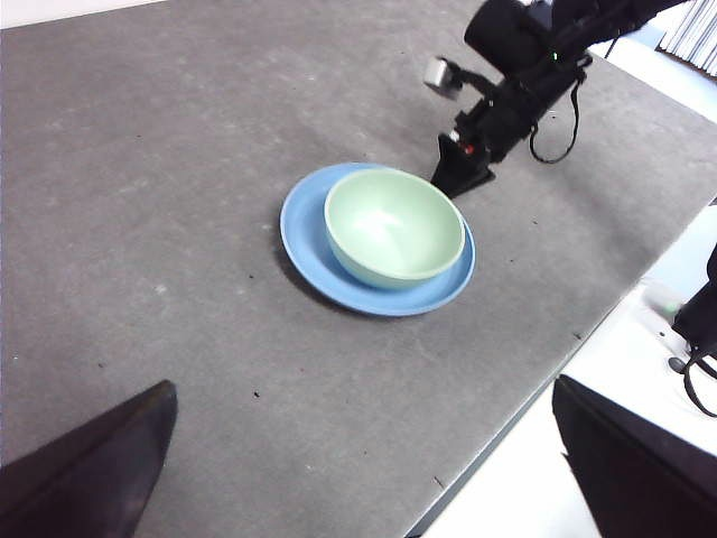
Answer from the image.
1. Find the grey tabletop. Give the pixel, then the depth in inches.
<168, 224>, 20 inches
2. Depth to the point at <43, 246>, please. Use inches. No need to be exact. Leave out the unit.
18
